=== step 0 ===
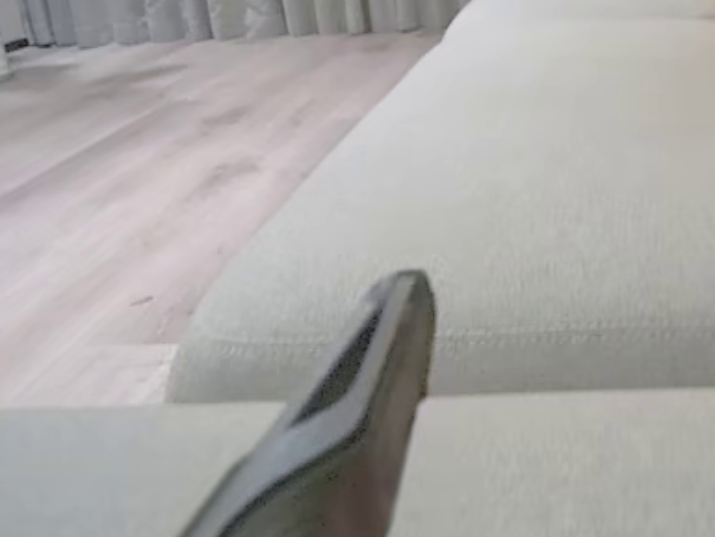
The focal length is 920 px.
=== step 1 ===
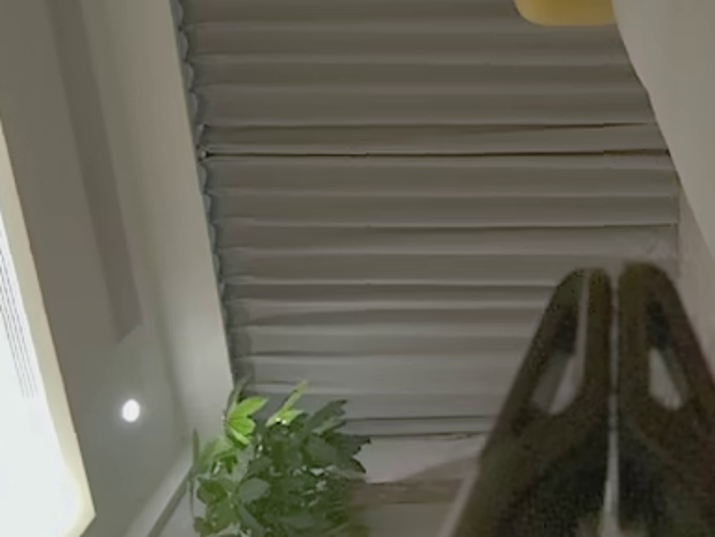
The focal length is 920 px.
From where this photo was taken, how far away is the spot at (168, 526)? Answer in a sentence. The z-distance from the camera to the spot at (168, 526) is 4.10 m.
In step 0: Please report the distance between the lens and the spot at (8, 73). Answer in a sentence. The range from the camera to the spot at (8, 73) is 3.55 m.
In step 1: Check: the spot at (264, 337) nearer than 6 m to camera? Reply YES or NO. YES
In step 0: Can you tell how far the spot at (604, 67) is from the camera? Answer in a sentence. From the lens, the spot at (604, 67) is about 1.07 m away.
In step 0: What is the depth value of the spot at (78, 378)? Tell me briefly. The spot at (78, 378) is at a depth of 1.34 m.
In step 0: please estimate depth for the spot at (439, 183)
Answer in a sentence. The z-distance from the camera to the spot at (439, 183) is 0.76 m.
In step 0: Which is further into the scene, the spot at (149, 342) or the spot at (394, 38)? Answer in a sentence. Ranking the spot at (149, 342) and the spot at (394, 38) by depth, the farther comes out as the spot at (394, 38).
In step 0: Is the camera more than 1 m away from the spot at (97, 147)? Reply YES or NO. YES
